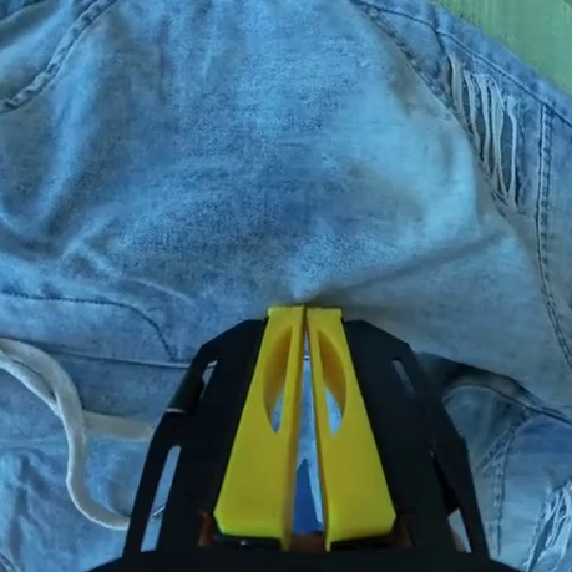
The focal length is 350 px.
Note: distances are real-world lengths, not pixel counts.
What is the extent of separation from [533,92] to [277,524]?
1.065ft

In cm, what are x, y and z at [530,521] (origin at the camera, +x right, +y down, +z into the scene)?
(23.2, 21.8, 23.1)

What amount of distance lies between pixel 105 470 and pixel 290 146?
19.9 centimetres

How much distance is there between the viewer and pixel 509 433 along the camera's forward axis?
220 millimetres

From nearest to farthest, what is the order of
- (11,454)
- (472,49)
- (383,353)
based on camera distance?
(383,353) → (11,454) → (472,49)

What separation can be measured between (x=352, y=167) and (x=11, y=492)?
10.36 inches

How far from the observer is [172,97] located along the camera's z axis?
171 mm

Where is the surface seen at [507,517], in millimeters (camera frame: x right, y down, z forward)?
(196, 201, 226)

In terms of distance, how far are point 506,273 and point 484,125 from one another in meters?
0.110

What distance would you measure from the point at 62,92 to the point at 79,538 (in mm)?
259

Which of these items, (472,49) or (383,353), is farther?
(472,49)

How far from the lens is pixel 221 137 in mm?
173

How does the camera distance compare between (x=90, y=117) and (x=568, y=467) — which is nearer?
(x=90, y=117)

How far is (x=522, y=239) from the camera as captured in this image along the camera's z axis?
212 millimetres

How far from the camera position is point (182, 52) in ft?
0.562

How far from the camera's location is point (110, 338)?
161 mm

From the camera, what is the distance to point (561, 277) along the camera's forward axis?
0.737 feet

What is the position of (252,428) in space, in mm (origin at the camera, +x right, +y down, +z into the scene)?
(-8, 33, 77)

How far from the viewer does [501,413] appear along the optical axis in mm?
214

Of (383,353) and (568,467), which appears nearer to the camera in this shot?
(383,353)

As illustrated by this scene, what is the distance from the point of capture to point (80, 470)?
148 mm

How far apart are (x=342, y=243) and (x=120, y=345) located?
12.2cm

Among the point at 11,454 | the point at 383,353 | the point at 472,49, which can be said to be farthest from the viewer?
the point at 472,49
